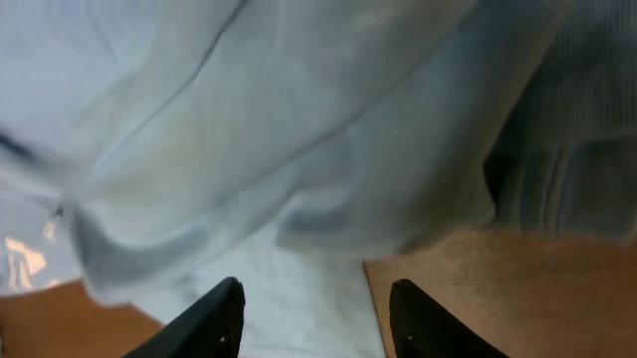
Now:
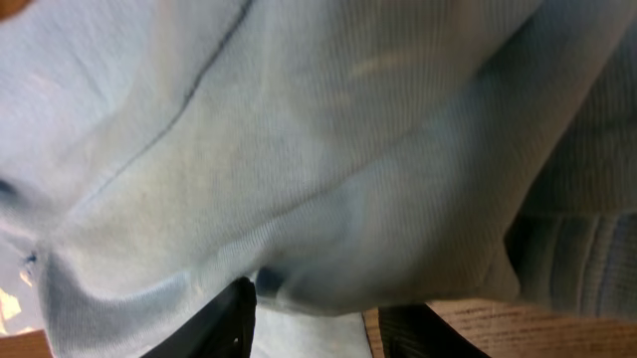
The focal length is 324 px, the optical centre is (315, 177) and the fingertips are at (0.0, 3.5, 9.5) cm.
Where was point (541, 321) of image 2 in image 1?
[512, 238]
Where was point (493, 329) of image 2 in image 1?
[473, 254]
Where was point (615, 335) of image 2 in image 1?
[570, 246]
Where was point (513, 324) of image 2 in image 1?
[489, 246]
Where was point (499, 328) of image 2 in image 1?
[478, 253]
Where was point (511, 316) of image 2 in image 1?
[487, 241]
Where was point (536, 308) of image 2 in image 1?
[509, 228]
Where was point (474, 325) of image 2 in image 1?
[458, 255]
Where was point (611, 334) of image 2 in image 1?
[567, 246]
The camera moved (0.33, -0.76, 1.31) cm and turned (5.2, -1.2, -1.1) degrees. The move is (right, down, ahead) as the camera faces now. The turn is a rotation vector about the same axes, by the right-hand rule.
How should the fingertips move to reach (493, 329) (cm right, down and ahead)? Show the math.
In image 1: (473, 254)
Lens distortion: small
Without the rotation = (473, 254) rotated by (-5.2, 1.2, 1.1) degrees = (484, 290)
Disparity in y = 290 - 329 = -39 px
Pixels from centre = 290 - 177 = 113 px
Depth = (focal length * move down - pixels from centre * move ahead) / disparity = (324 * (-0.76) - 113 * 1.31) / (-39) = (-246.24 - 148.03) / (-39) = -394.27 / (-39) = 10.1 cm
Right of the camera = (x - centre x) * depth / focal length = (493 - 315) * 10.1 / 324 = 5.5 cm
Down from the camera = (y - centre y) * depth / focal length = (329 - 177) * 10.1 / 324 = 4.7 cm
Offset = (right, down, depth) - fingertips = (5.5, 4.7, 10.1) - (0.0, 3.5, 9.5) = (5.5, 1.2, 0.6) cm
Between the fingers? no
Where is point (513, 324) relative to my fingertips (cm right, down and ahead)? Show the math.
In image 1: (489, 246)
Lens distortion: small
Without the rotation = (489, 246) rotated by (-5.2, 1.2, 1.1) degrees = (501, 282)
Disparity in y = 282 - 324 = -42 px
Pixels from centre = 282 - 177 = 105 px
Depth = (focal length * move down - pixels from centre * move ahead) / disparity = (324 * (-0.76) - 105 * 1.31) / (-42) = (-246.24 - 137.55) / (-42) = -383.79 / (-42) = 9.1 cm
Right of the camera = (x - centre x) * depth / focal length = (513 - 315) * 9.1 / 324 = 5.6 cm
Down from the camera = (y - centre y) * depth / focal length = (324 - 177) * 9.1 / 324 = 4.1 cm
Offset = (right, down, depth) - fingertips = (5.6, 4.1, 9.1) - (0.0, 3.5, 9.5) = (5.6, 0.6, -0.4) cm
Between the fingers? no
